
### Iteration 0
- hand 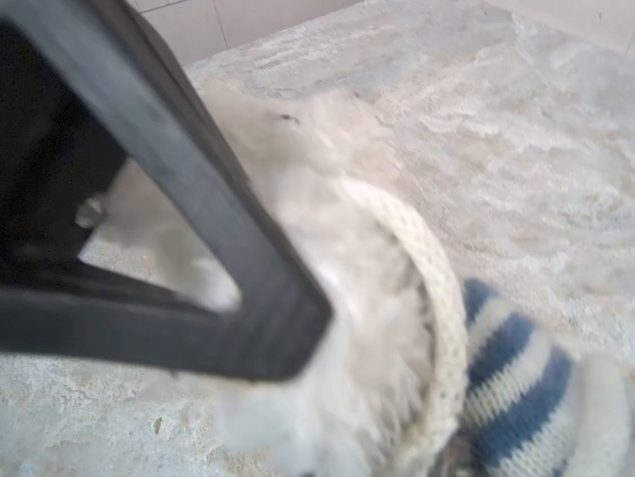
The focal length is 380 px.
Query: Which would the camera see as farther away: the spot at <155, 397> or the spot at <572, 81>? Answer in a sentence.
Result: My answer is the spot at <572, 81>.
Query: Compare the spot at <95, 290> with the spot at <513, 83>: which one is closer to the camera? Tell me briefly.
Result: the spot at <95, 290>
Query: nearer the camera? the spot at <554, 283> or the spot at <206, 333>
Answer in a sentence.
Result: The closer one is the spot at <206, 333>.

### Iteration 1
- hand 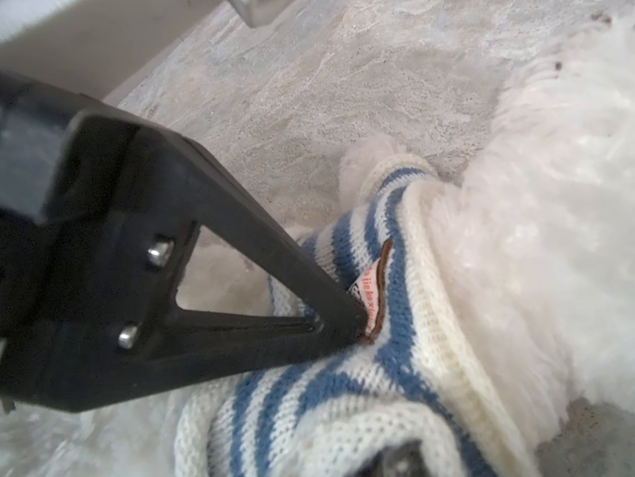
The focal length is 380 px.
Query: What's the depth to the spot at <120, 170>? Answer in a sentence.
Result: That's 3.6 in.
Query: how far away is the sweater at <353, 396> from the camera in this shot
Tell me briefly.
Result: Roughly 3.7 in.
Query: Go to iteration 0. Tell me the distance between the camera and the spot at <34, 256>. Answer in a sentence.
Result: The depth is 3.4 in.

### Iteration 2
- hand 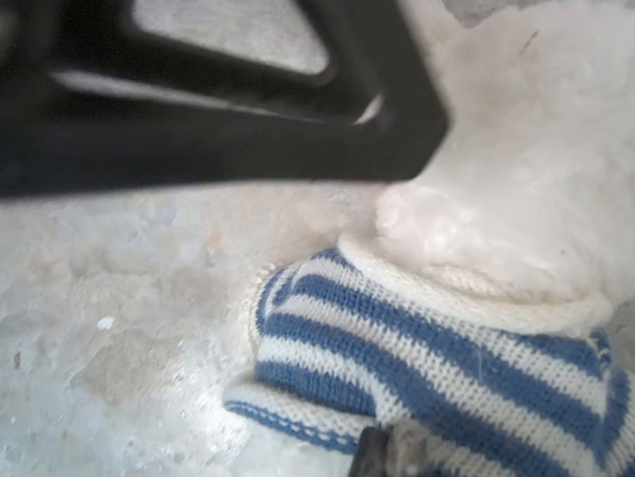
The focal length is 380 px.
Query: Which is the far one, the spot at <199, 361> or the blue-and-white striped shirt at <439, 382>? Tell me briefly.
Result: The spot at <199, 361>, I'd say.
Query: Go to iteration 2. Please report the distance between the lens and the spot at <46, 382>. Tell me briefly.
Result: Close to 9.5 in.

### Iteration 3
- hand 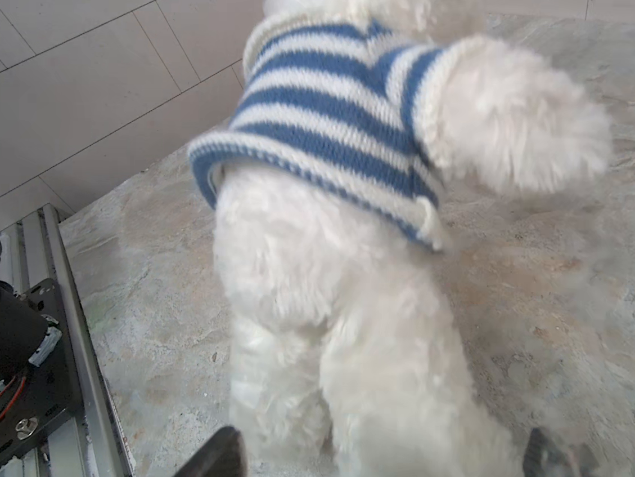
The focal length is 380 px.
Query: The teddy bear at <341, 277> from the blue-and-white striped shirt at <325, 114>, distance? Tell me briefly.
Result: Roughly 2.1 in.
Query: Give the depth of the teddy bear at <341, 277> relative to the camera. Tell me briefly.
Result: Estimated at 5.1 in.
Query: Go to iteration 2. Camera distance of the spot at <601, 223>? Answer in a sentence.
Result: The depth is 3.7 in.
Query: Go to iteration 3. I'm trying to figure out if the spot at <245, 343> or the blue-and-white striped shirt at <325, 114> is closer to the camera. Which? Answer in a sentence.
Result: It looks like the blue-and-white striped shirt at <325, 114> is nearer.
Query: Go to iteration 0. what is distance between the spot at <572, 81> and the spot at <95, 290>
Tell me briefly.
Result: ~20.3 in
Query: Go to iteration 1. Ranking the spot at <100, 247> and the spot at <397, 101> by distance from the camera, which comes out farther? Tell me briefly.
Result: Probably the spot at <397, 101>.
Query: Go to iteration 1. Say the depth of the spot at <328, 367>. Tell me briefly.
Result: Approximately 4.2 in.
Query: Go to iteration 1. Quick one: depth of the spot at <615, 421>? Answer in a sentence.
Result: The depth is 5.1 in.
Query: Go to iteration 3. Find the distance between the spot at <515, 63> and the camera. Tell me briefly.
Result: 4.3 in from the camera.
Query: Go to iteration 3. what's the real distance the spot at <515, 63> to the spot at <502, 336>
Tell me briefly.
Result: Looks like 7.6 in.
